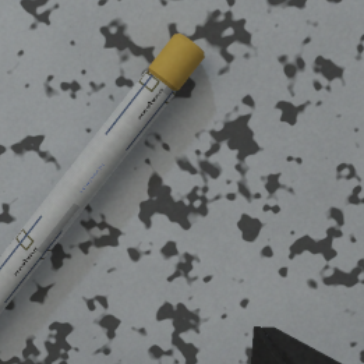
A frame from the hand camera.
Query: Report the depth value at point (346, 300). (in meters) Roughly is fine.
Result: 0.22 meters
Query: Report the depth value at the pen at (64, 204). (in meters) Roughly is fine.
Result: 0.19 meters
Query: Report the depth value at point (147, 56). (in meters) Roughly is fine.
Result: 0.19 meters
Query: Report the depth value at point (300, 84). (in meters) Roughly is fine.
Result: 0.20 meters
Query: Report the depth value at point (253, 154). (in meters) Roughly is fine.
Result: 0.20 meters
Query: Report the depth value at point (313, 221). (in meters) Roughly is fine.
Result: 0.21 meters
